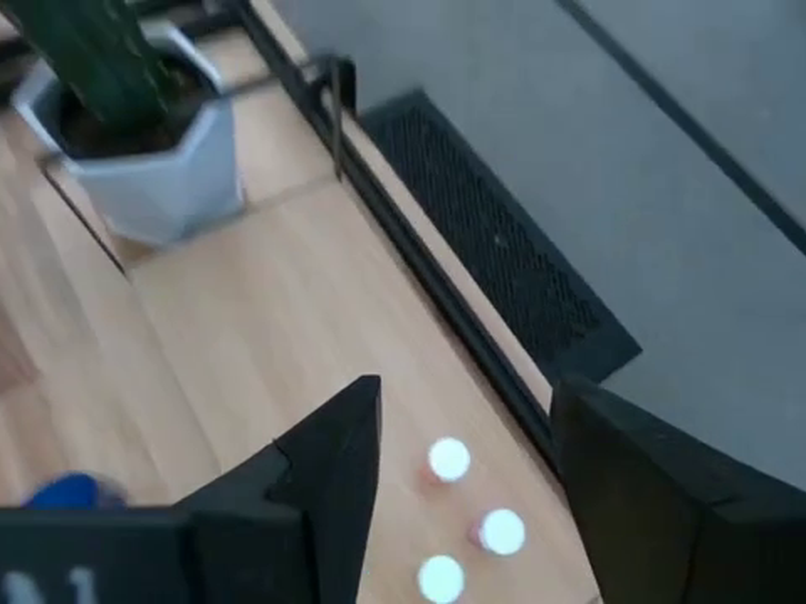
[request] Say left or right: where is the gripper relative to the small bottle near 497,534 in the picture?
[reply] left
[request] Hey, if I nudge the gripper 36 cm forward, are the fingertips going to end up past the small bottle?
[reply] yes
[request] Which 3D move takes the round white cap near 440,577 to the small bottle near 497,534, stated as camera left/right, up/down and forward/back distances? (Unit: cm)
[reply] right 3.5, up 2.2, forward 1.1
